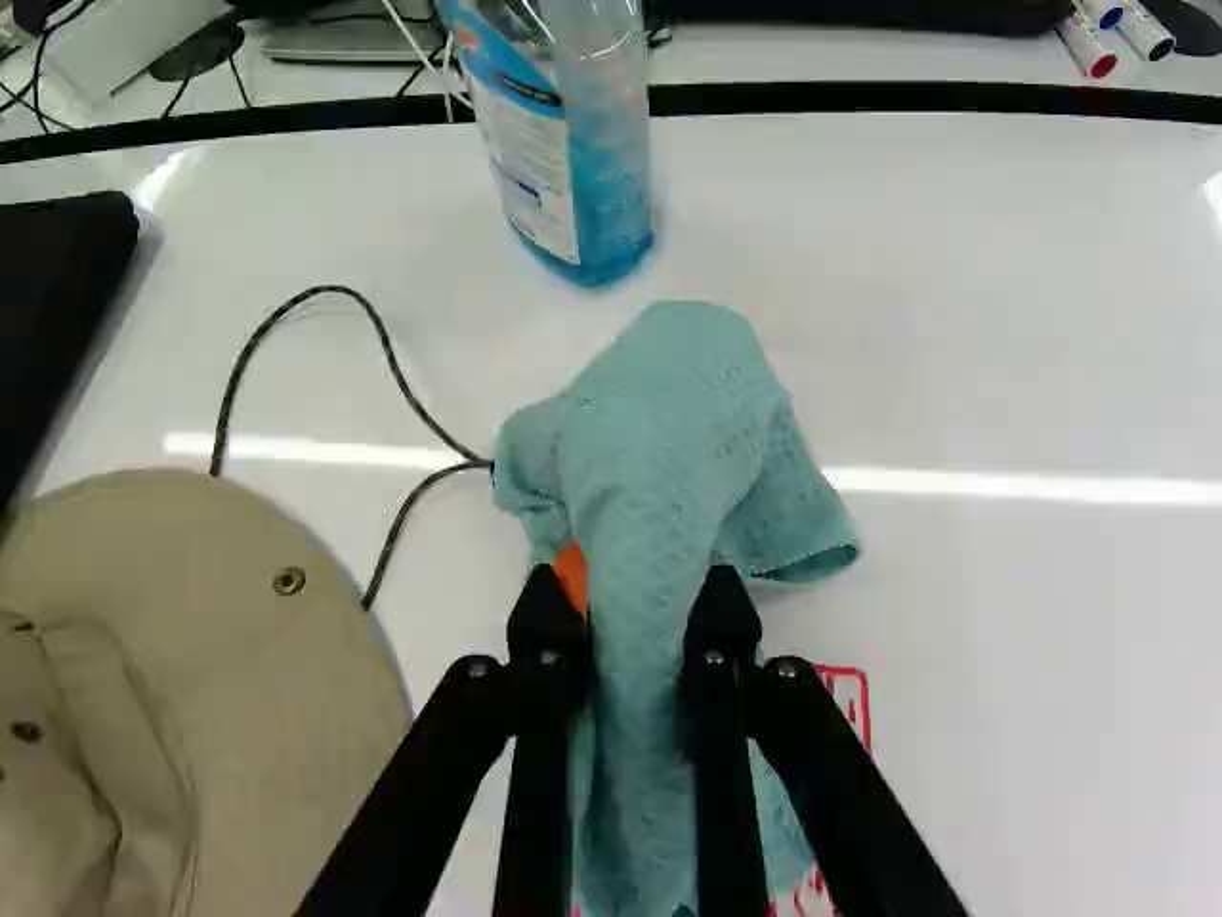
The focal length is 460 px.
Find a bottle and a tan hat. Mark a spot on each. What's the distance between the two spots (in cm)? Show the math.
Bottle: at (554, 67), depth: about 17.2 cm
Tan hat: at (205, 707), depth: about 18.5 cm
Offset in the image plane: about 29.1 cm
Depth offset = 18.5 - 17.2 = 1.3 cm
Total distance = sqrt(offset in the image plane^2 + depth offset^2) = sqrt(29.1^2 + 1.3^2) = 29.1 cm
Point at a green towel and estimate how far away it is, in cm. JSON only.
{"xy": [669, 459], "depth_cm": 12.0}
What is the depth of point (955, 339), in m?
0.245
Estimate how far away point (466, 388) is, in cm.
25.0
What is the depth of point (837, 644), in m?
0.193
